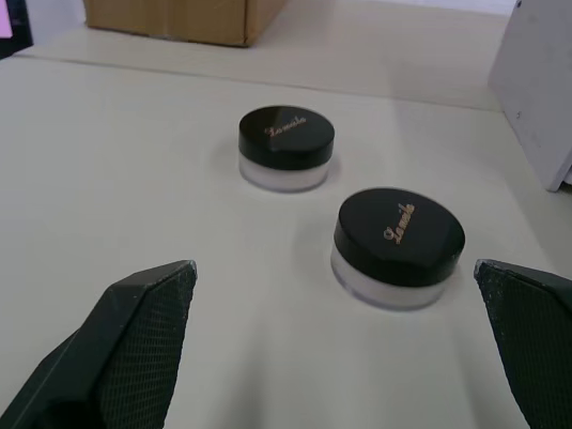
how far pixel (x=558, y=86) from pixel (x=518, y=277)
A. 8.4 cm
B. 21.9 cm
C. 13.6 cm
D. 35.2 cm
B.
Camera-to-pixel (x=558, y=86) range?
A. 53.8 cm
B. 24.7 cm
B.
Please determine whether pixel (x=339, y=384) is closer to the camera than pixel (x=518, y=277).
A. No
B. Yes
A.
Pixel (x=165, y=346) further away than pixel (x=547, y=263)?
A. Yes
B. No
B.
